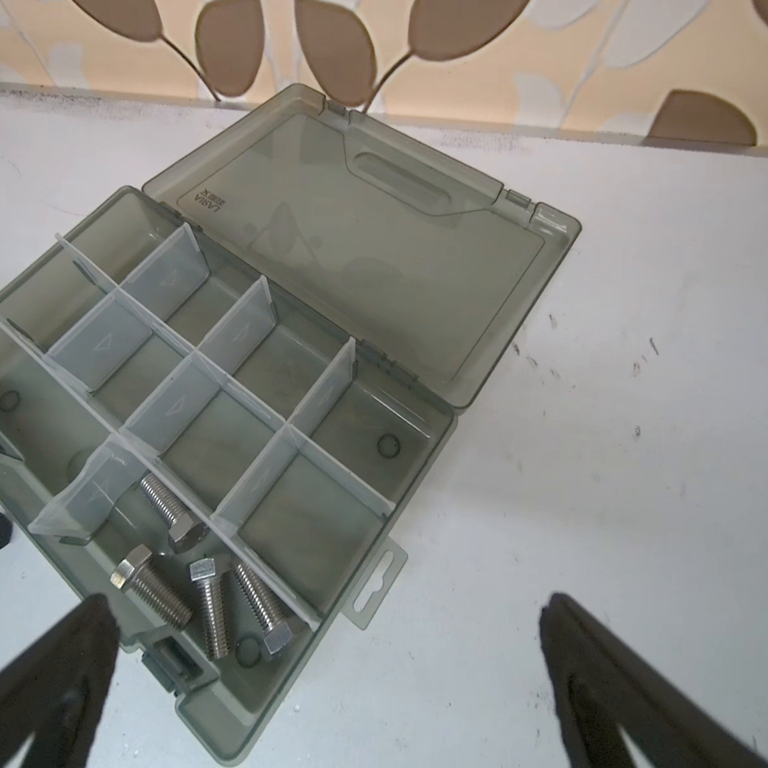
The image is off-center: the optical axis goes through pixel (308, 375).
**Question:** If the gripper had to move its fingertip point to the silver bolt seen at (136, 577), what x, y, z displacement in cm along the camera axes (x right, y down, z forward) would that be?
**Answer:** (-11.0, 6.0, 15.2)

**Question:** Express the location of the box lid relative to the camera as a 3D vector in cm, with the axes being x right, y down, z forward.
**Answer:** (7.6, -9.0, 35.0)

